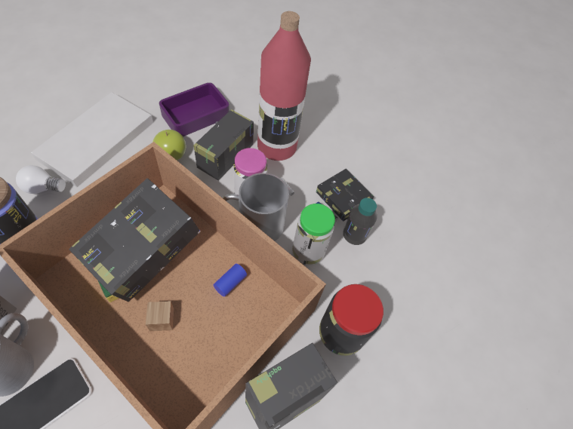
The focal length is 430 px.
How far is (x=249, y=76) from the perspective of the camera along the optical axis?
1.05 m

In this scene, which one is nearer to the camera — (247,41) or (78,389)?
(78,389)

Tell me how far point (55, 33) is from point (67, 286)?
710 mm

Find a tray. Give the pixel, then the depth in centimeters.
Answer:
(194, 108), 97.7 centimeters

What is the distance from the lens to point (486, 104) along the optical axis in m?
1.07

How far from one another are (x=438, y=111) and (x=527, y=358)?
1.930 ft

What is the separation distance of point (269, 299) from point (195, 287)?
13.1 cm

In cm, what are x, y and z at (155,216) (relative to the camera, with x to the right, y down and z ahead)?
(-21.0, 0.4, 68.1)

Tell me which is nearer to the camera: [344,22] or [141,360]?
[141,360]

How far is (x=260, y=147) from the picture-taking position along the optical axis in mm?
917

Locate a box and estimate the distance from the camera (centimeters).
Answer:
[288,389], 52.8 centimeters

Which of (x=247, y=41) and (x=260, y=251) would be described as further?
(x=247, y=41)

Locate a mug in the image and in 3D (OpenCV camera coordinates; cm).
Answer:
(263, 200), at (-4.4, -2.8, 83.2)

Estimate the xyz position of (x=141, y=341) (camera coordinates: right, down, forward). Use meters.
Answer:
(-0.237, 0.207, 0.696)

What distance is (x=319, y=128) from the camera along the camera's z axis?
98.2 cm

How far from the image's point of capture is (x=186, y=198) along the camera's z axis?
32.08 inches

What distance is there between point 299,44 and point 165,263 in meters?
0.43

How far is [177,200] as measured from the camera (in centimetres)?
84.3

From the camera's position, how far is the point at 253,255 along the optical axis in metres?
0.76

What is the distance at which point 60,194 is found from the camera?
83.1cm
